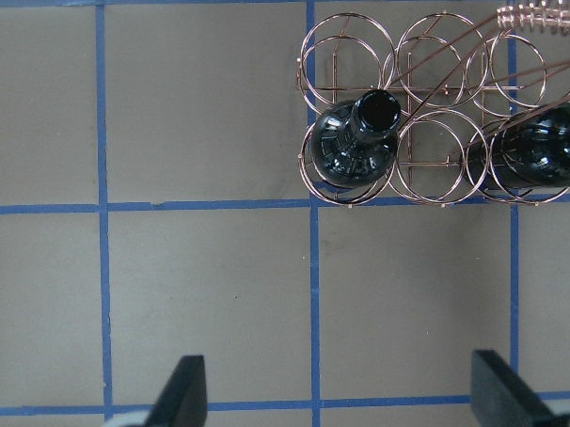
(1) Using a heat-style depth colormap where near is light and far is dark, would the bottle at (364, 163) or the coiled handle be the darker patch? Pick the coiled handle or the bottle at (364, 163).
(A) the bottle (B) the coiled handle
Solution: (A)
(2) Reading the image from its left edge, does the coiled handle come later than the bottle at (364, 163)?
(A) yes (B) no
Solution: (A)
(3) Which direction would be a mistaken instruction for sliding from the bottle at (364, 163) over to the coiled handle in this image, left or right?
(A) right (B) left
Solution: (B)
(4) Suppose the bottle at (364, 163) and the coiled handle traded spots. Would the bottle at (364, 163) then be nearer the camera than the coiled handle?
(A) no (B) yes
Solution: (B)
